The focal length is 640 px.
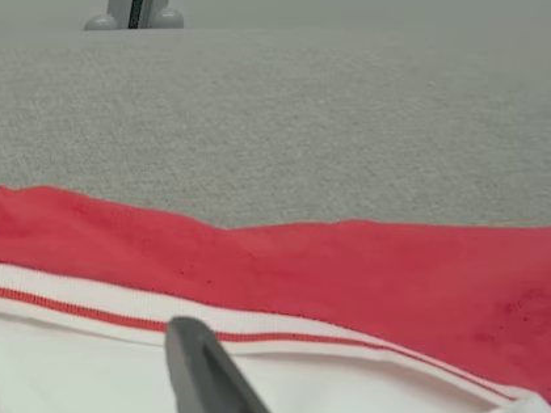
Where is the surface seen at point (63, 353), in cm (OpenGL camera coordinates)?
(-5.8, -4.1, -17.1)

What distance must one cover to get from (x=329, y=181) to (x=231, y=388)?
218 mm

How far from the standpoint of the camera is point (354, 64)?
0.426 m

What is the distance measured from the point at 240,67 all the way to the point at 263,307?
205 mm

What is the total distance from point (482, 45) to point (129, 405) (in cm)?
40.9

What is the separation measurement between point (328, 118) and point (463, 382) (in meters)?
0.179

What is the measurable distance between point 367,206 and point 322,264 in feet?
0.213

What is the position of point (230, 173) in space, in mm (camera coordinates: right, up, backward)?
(-19, 14, -289)

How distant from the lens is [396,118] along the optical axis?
1.213ft

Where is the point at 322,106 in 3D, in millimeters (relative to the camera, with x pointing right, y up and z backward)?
(21, 50, -362)

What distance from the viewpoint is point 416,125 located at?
36.9 cm

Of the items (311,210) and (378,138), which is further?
(378,138)

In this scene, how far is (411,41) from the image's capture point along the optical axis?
19.10 inches

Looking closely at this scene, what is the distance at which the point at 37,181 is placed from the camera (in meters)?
0.250

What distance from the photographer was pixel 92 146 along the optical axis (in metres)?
0.282

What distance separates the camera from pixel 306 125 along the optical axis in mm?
341

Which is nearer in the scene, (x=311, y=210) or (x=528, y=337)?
(x=528, y=337)

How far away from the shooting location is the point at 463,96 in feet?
1.362

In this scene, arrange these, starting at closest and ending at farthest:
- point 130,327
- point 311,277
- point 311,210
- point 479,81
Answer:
1. point 130,327
2. point 311,277
3. point 311,210
4. point 479,81

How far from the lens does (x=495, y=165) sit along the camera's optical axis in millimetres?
351

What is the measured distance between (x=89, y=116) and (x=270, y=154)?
0.284ft

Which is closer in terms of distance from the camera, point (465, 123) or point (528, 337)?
point (528, 337)

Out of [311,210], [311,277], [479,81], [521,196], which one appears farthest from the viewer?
[479,81]
